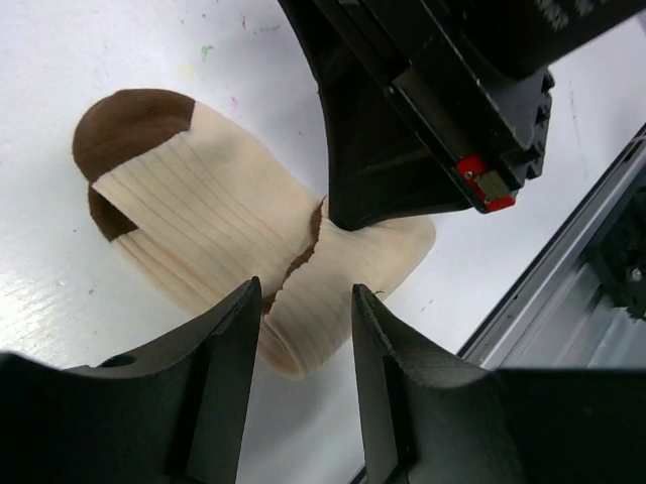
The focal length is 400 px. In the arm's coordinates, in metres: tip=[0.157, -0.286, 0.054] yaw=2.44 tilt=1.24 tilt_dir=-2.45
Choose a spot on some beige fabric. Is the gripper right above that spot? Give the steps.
Beige fabric: at (306, 327)
Spot straight below the gripper: (287, 298)
Offset right in the picture ≈ 0.008 m
Offset up in the picture ≈ -0.011 m
Picture right, in the arm's axes = (cos(yaw), sin(yaw)) = (cos(2.44), sin(2.44)) = (-0.764, 0.645)
Picture up, in the arm's axes = (-sin(yaw), cos(yaw)) = (-0.645, -0.764)
Move = offset right × picture right + offset up × picture up = 0.008 × (-0.764, 0.645) + (-0.011) × (-0.645, -0.764) = (0.001, 0.014) m
New position = tip + move = (0.157, -0.286) + (0.001, 0.014) = (0.158, -0.272) m
Length of the move = √(0.001² + 0.014²) = 0.014 m
Lined up (within 0.02 m)? 0.014 < 0.02, so yes
